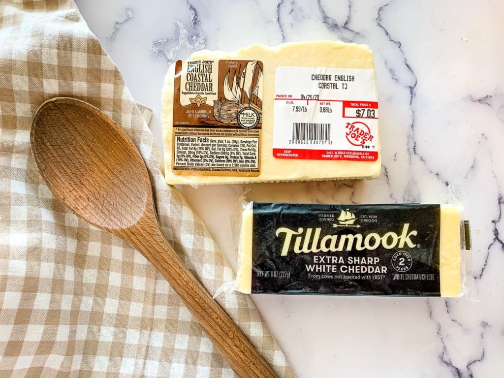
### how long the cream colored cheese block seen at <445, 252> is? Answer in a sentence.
A ruler laid along the cream colored cheese block seen at <445, 252> would read about 127 millimeters.

